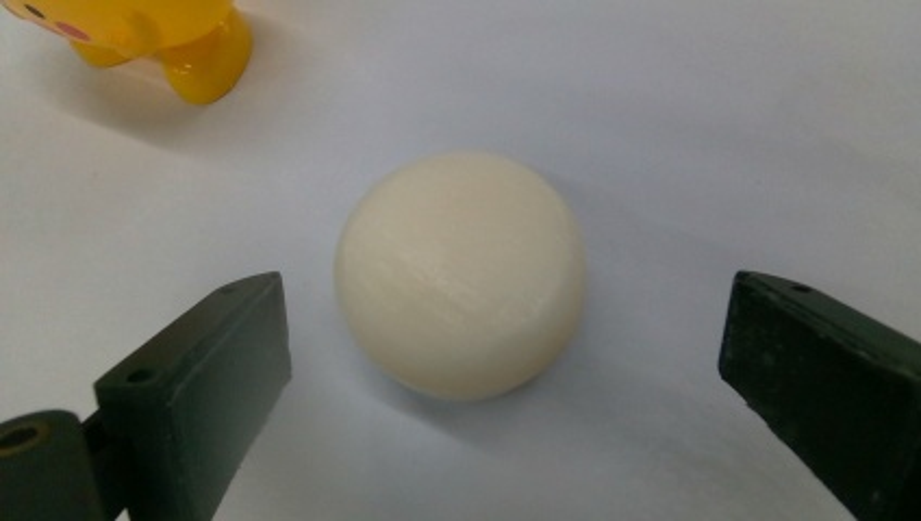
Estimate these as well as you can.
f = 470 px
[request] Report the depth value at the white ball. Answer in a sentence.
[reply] I'd estimate 118 mm.
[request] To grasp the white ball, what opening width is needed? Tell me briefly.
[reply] About 63 mm.
